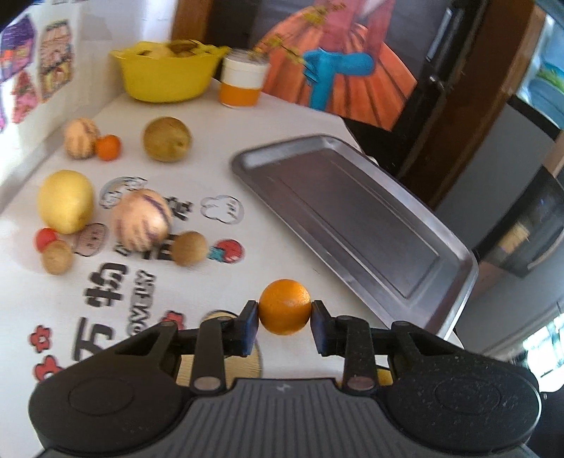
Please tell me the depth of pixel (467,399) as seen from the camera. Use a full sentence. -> Looking through the camera, pixel (467,399) is about 4.4 centimetres away.
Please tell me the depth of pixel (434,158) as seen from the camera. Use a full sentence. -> Looking through the camera, pixel (434,158) is about 82.4 centimetres away.
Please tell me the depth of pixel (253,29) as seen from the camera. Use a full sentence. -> Looking through the camera, pixel (253,29) is about 56.3 centimetres away.
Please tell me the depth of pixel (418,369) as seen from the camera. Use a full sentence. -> Looking through the camera, pixel (418,369) is about 6.0 centimetres away.
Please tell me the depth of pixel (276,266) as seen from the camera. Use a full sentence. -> Looking through the camera, pixel (276,266) is about 22.4 centimetres away.
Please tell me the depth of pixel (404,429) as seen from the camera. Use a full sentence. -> Looking through the camera, pixel (404,429) is about 4.1 centimetres away.
